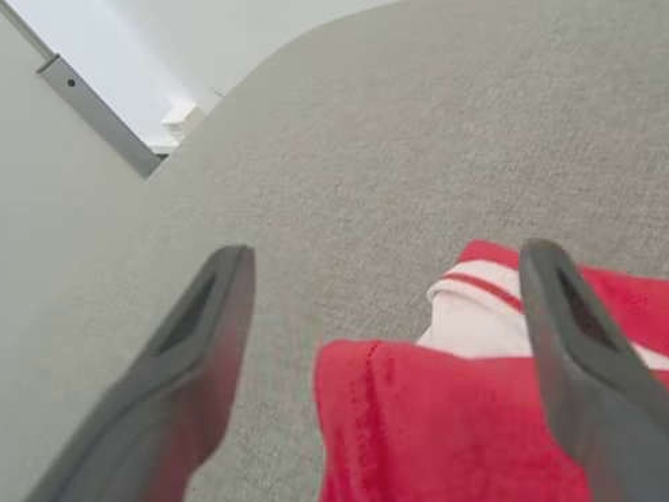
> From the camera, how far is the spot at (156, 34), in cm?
104.0 cm
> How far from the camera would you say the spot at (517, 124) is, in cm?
31.3 cm
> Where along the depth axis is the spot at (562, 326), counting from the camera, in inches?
3.5 in
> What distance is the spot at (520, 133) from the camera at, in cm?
30.5 cm
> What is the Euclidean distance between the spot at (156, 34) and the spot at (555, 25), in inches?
31.5 in
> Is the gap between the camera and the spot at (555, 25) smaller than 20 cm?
No
